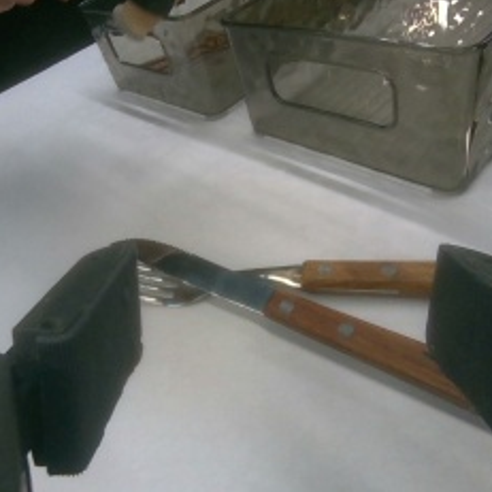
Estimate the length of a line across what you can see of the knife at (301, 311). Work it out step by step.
Actual size ≈ 1.4 cm
Edges: (294, 329), (307, 298)
Size in pixels = √((307 − 294)² + (329 − 298)²) = 34 px
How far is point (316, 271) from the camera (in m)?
0.202
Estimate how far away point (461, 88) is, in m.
0.192
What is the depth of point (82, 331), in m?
0.068
